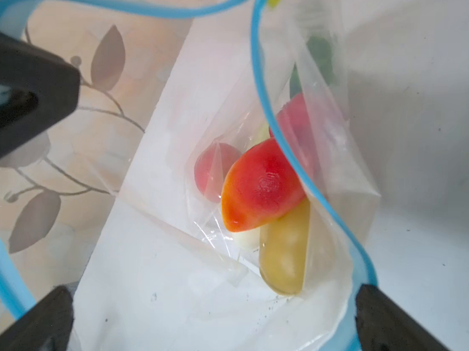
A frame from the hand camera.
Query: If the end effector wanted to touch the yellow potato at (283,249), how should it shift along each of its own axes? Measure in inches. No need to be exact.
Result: right: 2, then down: 3, then forward: 4
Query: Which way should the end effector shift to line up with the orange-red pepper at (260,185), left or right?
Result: right
